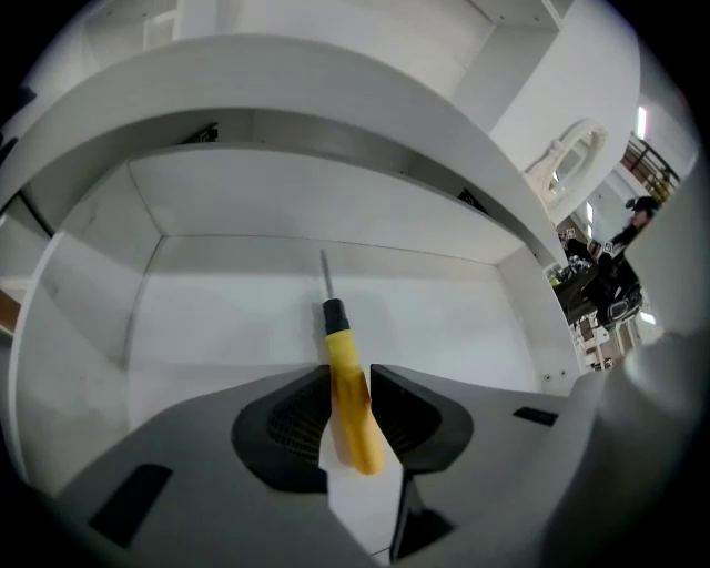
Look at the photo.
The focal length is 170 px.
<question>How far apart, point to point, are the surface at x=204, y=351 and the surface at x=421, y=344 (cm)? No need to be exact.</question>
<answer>16 cm.</answer>
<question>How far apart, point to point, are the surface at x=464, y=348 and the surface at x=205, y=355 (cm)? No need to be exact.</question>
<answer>22 cm.</answer>
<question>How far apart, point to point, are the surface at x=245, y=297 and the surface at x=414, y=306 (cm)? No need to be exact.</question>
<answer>14 cm.</answer>
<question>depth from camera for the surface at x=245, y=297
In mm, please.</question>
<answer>105 mm.</answer>
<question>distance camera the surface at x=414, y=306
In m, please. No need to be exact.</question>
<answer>0.15 m.</answer>
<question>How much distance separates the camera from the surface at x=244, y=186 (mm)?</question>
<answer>88 mm.</answer>
